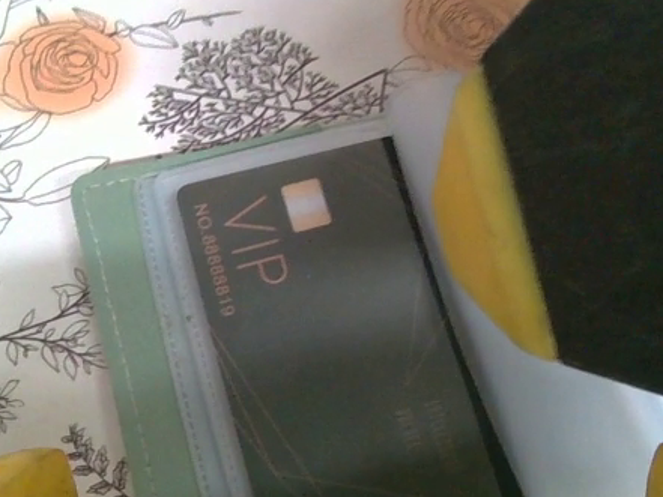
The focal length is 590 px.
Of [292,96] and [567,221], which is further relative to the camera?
[292,96]

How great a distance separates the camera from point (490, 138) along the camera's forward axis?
0.067 meters

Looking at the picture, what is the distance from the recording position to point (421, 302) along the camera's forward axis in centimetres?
12.4

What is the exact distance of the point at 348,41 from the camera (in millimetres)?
152

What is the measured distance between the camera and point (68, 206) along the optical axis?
0.137 meters

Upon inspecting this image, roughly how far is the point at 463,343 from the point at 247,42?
0.092 meters

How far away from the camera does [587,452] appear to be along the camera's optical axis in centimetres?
11.2

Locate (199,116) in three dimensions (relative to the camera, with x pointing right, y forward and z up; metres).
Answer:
(-0.032, 0.144, 0.032)

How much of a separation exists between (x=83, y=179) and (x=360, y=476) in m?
0.089

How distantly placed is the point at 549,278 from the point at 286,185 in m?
0.075

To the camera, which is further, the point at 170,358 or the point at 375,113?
the point at 375,113

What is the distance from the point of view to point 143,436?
118 millimetres

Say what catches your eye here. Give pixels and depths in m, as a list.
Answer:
- card holder (115, 349): 0.122 m

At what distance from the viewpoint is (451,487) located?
115 millimetres

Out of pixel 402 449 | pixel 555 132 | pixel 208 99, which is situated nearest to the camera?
pixel 555 132

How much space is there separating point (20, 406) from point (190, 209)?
0.055 meters

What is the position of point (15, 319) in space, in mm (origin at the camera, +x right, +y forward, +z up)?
(-69, 129, -15)

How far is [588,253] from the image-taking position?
0.196ft
